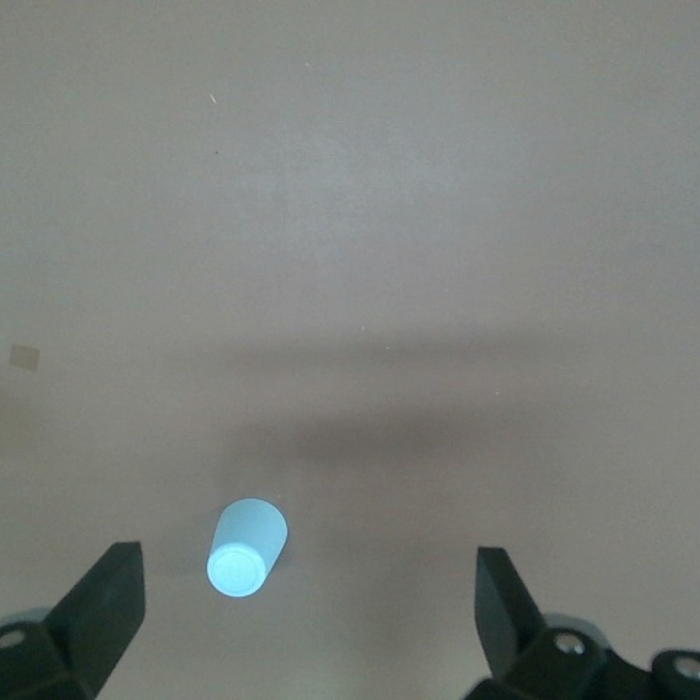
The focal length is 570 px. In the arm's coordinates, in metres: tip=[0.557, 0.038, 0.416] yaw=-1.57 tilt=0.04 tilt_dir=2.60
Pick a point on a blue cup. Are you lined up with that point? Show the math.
Blue cup: pixel (250, 538)
Going straight down, the gripper lands at: (347, 347)
Gap right in the picture ≈ -0.096 m
Gap up in the picture ≈ -0.178 m
Picture right, in the arm's axes = (cos(yaw), sin(yaw)) = (cos(-1.57), sin(-1.57)) = (0.001, -1.000)
Picture up, in the arm's axes = (-sin(yaw), cos(yaw)) = (1.000, 0.001)
Move = gap right × picture right + gap up × picture up = -0.096 × (0.001, -1.000) + (-0.178) × (1.000, 0.001) = (-0.178, 0.096) m
Goal = tip + move = (0.557, 0.038) + (-0.178, 0.096) = (0.379, 0.134) m
Distance to move = √((-0.178)² + 0.096²) = 0.202 m
Lined up (within 0.02 m)? 0.202 ≥ 0.02, so no
